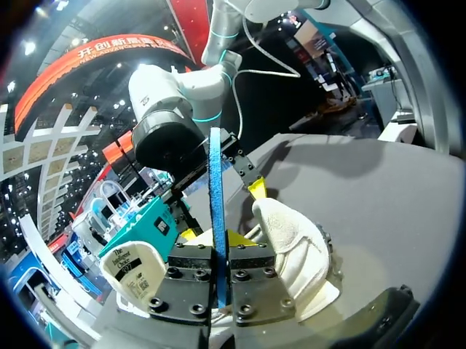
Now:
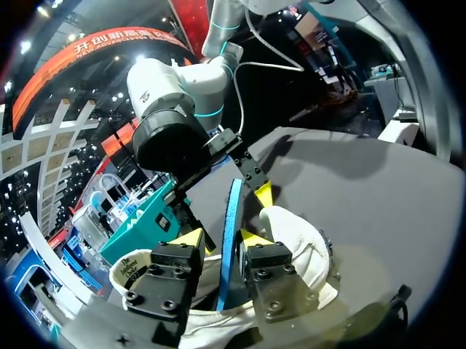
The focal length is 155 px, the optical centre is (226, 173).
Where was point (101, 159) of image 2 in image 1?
[102, 166]
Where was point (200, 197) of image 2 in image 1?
[199, 203]
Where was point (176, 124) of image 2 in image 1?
[173, 123]
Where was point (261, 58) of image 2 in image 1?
[260, 66]
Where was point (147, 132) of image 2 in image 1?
[145, 130]
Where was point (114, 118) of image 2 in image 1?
[116, 126]
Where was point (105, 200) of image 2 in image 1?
[106, 207]
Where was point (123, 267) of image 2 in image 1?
[115, 258]
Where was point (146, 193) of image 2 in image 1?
[147, 201]
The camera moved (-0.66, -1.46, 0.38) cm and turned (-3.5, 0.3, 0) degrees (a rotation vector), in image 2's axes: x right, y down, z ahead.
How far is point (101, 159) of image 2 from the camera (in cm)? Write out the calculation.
Match in image 1: (102, 166)
Lens distortion: too large to triangulate
Depth: about 525.3 cm
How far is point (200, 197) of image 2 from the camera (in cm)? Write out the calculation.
Match in image 1: (199, 203)
Lens distortion: small
With the camera's turn undone = (199, 203) rotated by (3.5, -0.3, 0) degrees = (198, 193)
Shift in y = 193 - 197 = -4 px, too small to triangulate
Depth: about 69.0 cm
